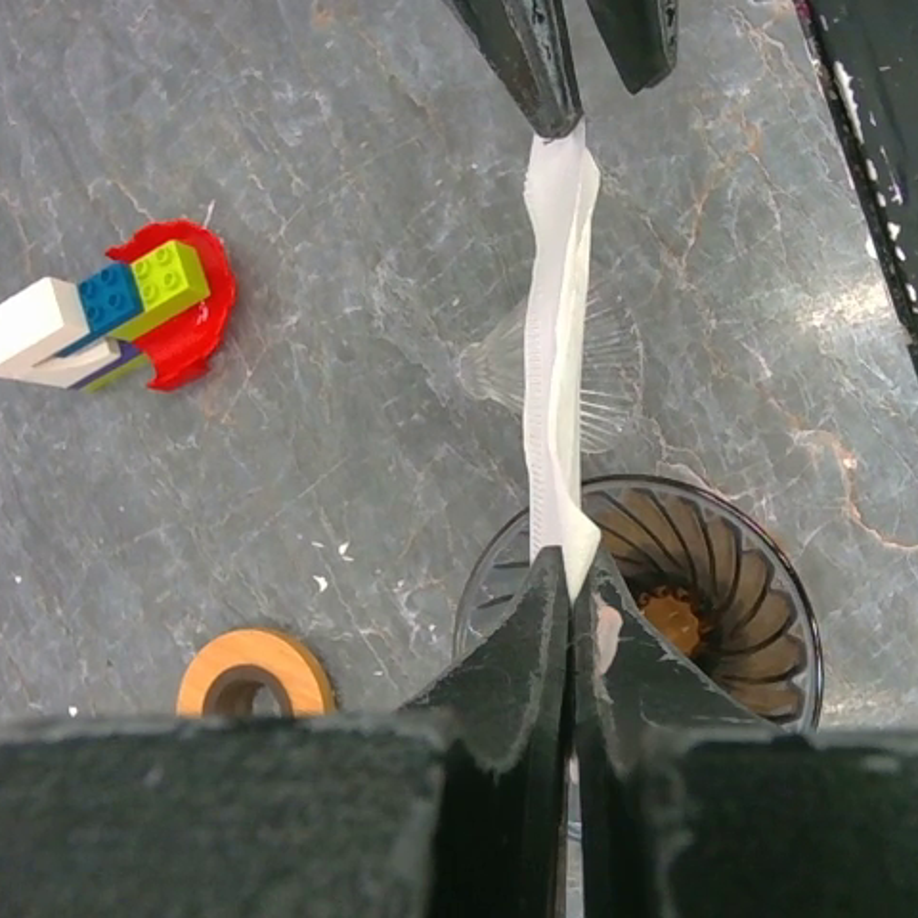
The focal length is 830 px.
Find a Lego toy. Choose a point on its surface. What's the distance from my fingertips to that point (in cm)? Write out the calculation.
Where the fingertips would meet: at (573, 565), depth ≈ 14.9 cm
Lego toy: at (73, 333), depth ≈ 47.0 cm
Ahead = object depth − fingertip depth = 47.0 − 14.9 = 32.1 cm
Right of the fingertips ≈ -29.1 cm
Down from the fingertips ≈ -9.2 cm
Distance = √(ahead² + right² + down²) = √(32.1² + (-29.1)² + (-9.2)²) = 44.3 cm
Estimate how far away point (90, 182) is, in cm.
55.5
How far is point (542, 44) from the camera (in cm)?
13.1
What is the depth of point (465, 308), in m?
0.476
